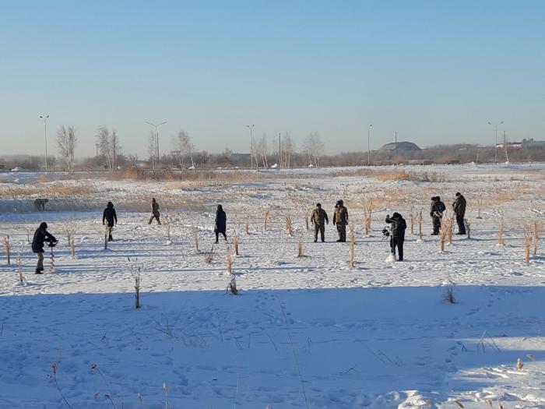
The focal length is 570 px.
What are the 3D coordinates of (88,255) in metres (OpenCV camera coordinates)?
(-5.85, 1.61, 18.06)

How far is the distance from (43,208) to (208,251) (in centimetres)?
1988

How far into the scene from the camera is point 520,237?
19812mm

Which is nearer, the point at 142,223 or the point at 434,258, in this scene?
the point at 434,258

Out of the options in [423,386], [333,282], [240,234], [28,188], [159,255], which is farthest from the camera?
[28,188]

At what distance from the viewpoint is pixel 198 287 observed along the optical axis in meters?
12.2

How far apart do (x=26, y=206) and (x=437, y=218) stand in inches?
1023

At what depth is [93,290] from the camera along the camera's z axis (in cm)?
1238

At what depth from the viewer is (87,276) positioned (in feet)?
46.7

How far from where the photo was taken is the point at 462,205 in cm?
2052

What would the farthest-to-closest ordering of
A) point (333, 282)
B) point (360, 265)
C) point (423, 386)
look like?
point (360, 265) > point (333, 282) > point (423, 386)

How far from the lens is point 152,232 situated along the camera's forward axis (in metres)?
24.0

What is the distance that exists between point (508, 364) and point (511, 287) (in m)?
4.93

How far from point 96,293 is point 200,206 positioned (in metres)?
22.9

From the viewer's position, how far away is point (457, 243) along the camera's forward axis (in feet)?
61.4

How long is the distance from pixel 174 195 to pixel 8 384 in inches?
1380

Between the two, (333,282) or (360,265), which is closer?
(333,282)

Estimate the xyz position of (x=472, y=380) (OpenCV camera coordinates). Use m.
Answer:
(2.25, 1.98, 6.40)

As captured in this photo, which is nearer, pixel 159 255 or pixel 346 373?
pixel 346 373

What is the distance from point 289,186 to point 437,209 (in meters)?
27.5

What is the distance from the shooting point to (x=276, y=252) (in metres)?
17.7

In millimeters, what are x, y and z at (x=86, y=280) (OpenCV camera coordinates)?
(-4467, 1836, 13672)

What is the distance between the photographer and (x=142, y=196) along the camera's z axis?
4119 cm
